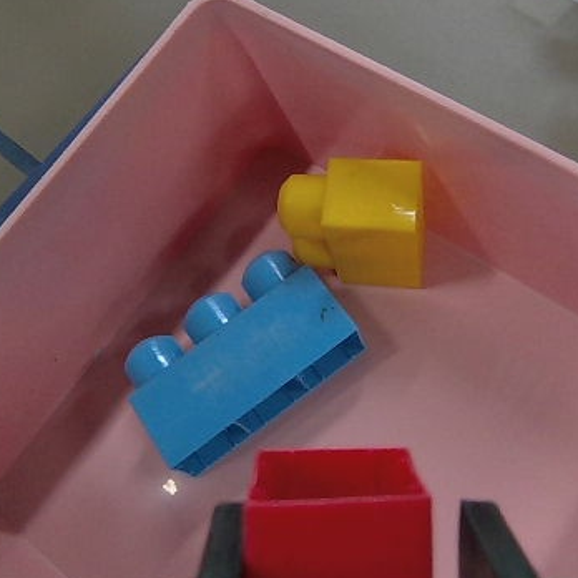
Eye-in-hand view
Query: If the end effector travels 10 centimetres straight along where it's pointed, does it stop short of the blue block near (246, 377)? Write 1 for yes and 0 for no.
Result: 1
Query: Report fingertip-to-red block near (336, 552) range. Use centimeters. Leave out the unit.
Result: 3.5
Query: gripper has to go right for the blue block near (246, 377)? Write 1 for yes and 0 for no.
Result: 0
